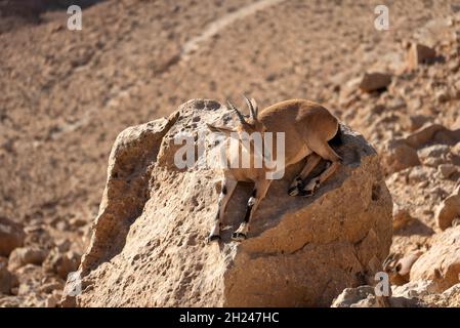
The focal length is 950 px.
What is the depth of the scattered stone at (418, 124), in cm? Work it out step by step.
Endpoints: (408, 119), (431, 119)
True size ≈ 35.7 cm
Size in the image = 431 - 408 = 23 px
Distance from the camera = focal length × true size / size in the image = 950 × 35.7 / 23 = 1474.6 cm
